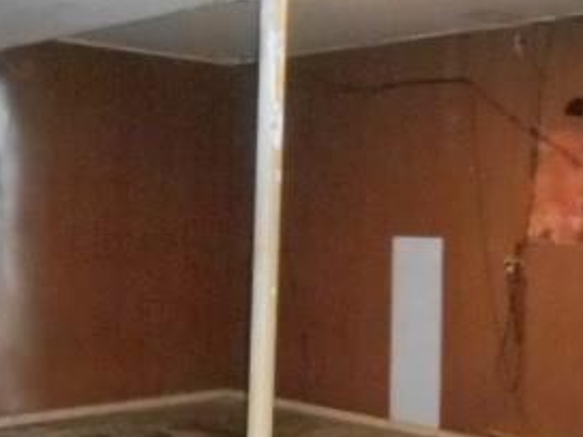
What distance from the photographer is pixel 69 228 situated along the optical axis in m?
6.84

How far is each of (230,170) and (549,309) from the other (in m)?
2.78

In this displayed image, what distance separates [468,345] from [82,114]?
295 cm

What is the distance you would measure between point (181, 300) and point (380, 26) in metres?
2.49

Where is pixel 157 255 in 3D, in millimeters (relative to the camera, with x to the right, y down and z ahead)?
(-971, 271, 7381)

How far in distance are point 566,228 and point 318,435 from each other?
1960 millimetres

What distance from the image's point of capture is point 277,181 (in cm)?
395

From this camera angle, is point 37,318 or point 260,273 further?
point 37,318

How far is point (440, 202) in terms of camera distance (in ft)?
22.2

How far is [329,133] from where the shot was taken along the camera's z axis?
739cm

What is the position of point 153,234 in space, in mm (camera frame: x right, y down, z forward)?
(-999, 115, 7359)

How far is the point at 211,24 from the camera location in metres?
6.20

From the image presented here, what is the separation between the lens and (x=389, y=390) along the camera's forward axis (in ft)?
22.9

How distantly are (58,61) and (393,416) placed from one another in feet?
10.7

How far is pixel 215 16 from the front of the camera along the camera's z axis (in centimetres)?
589

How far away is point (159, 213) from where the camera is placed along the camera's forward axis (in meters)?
7.40

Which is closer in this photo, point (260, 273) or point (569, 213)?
point (260, 273)

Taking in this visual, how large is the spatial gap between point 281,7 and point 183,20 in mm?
2293

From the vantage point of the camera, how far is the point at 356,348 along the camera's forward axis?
7147mm

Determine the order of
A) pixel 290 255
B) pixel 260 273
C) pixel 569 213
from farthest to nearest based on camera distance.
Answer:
pixel 290 255 > pixel 569 213 > pixel 260 273

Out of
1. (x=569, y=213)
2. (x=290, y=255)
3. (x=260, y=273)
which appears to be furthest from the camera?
(x=290, y=255)

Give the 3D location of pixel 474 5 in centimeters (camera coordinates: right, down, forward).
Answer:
(97, -115, 576)
